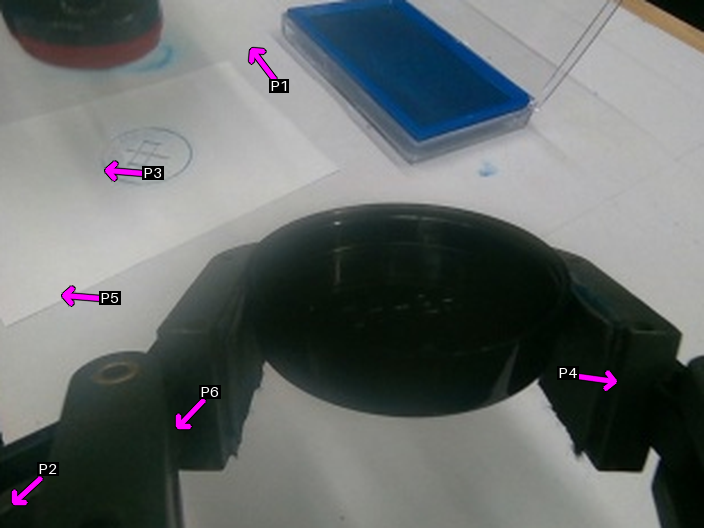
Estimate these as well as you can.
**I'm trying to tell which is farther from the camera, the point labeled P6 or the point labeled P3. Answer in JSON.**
{"answer": "point labeled P3"}

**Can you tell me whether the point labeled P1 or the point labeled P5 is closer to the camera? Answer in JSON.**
{"answer": "point labeled P5"}

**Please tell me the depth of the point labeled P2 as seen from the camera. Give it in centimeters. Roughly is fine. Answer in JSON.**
{"answer_cm": 6}

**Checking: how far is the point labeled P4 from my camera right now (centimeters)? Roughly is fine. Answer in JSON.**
{"answer_cm": 8}

